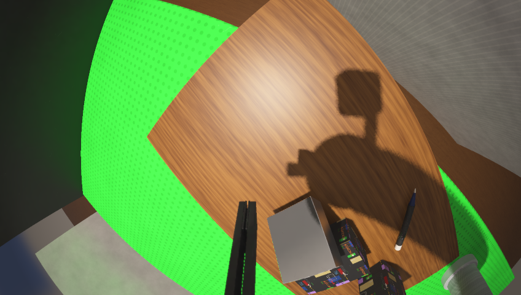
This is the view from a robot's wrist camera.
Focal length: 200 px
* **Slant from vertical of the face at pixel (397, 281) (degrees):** 0 degrees
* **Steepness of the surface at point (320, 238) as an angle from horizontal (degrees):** 49 degrees
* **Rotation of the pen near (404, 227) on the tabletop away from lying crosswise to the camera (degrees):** 85 degrees
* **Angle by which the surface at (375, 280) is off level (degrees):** 90 degrees
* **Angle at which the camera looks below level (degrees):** 69 degrees
